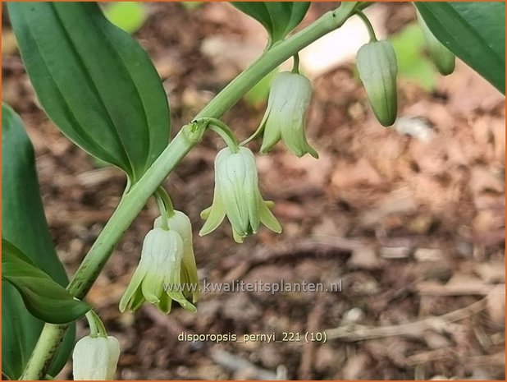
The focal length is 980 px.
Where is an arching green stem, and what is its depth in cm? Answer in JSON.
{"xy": [367, 25], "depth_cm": 19.6}
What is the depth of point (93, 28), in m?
0.200
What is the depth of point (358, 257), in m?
0.290
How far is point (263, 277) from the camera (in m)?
0.264
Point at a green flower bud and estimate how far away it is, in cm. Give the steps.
Pixel: (238, 196)
Edge pixels: (230, 149), (242, 241)
Size in pixels = √((242 - 230)² + (241 - 149)²) = 93 px
Actual size ≈ 1.8 cm
Distance = focal length × actual size / size in pixels = 980 × 1.8 / 93 = 19.0 cm
